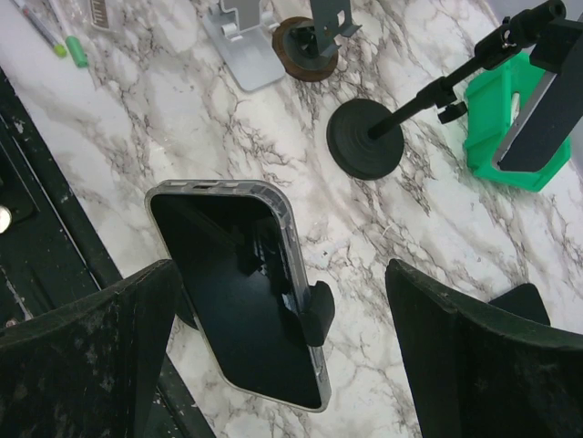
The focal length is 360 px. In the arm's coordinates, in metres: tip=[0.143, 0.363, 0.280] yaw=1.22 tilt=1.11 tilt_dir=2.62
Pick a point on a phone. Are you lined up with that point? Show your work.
Phone: pixel (228, 232)
Spot straight below the gripper: (276, 269)
Offset right in the image ≈ -0.021 m
Offset up in the image ≈ 0.016 m
Image right, in the arm's axes = (cos(yaw), sin(yaw)) = (cos(1.22), sin(1.22)) = (0.344, 0.939)
Image up, in the arm's axes = (-sin(yaw), cos(yaw)) = (-0.939, 0.344)
Move = offset right × image right + offset up × image up = -0.021 × (0.344, 0.939) + 0.016 × (-0.939, 0.344) = (-0.022, -0.014) m
Target = tip + move = (0.143, 0.363) + (-0.022, -0.014) = (0.121, 0.349) m
Length of the move = √((-0.022)² + (-0.014)²) = 0.026 m
Lined up (within 0.02 m)? 0.026 ≥ 0.02, so no
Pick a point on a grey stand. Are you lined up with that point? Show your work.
Grey stand: pixel (235, 23)
Spot straight below the gripper: (276, 269)
Offset right in the image ≈ 0.008 m, ignoring height (the point only appears left of the landing spot because of the viewpoint)
Offset up in the image ≈ 0.293 m
Image right, in the arm's axes = (cos(yaw), sin(yaw)) = (cos(1.22), sin(1.22)) = (0.344, 0.939)
Image up, in the arm's axes = (-sin(yaw), cos(yaw)) = (-0.939, 0.344)
Move = offset right × image right + offset up × image up = 0.008 × (0.344, 0.939) + 0.293 × (-0.939, 0.344) = (-0.272, 0.108) m
Target = tip + move = (0.143, 0.363) + (-0.272, 0.108) = (-0.129, 0.471) m
Length of the move = √((-0.272)² + 0.108²) = 0.293 m
Lined up (within 0.02 m)? 0.293 ≥ 0.02, so no
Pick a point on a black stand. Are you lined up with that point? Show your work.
Black stand: pixel (363, 134)
Spot straight below the gripper: (276, 269)
Offset right in the image ≈ 0.182 m
Offset up in the image ≈ 0.195 m
Image right, in the arm's axes = (cos(yaw), sin(yaw)) = (cos(1.22), sin(1.22)) = (0.344, 0.939)
Image up, in the arm's axes = (-sin(yaw), cos(yaw)) = (-0.939, 0.344)
Move = offset right × image right + offset up × image up = 0.182 × (0.344, 0.939) + 0.195 × (-0.939, 0.344) = (-0.120, 0.238) m
Target = tip + move = (0.143, 0.363) + (-0.120, 0.238) = (0.023, 0.601) m
Length of the move = √((-0.120)² + 0.238²) = 0.267 m
Lined up (within 0.02 m)? 0.267 ≥ 0.02, so no
